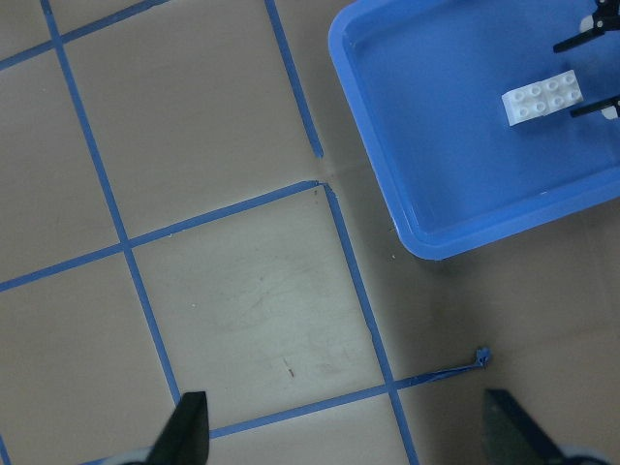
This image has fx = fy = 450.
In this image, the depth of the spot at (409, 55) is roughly 46.4 cm.
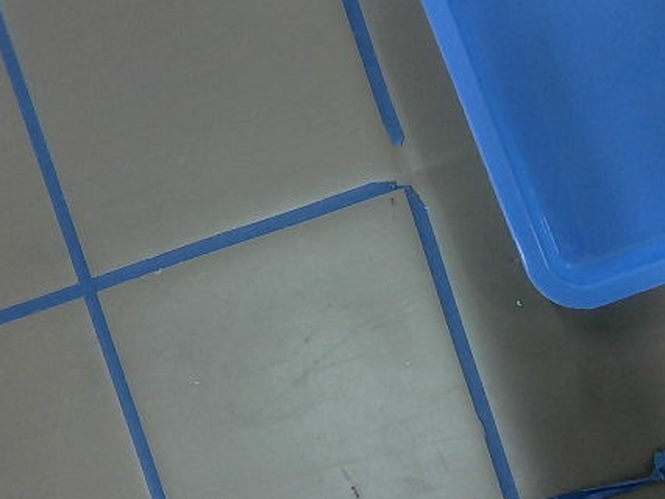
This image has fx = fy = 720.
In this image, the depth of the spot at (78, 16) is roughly 52.0 cm.
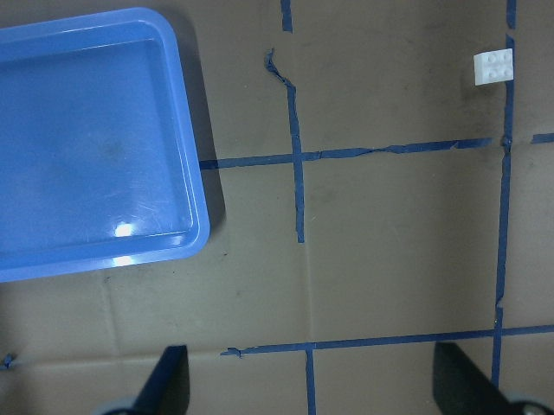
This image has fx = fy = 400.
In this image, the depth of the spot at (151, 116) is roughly 45.0 cm.
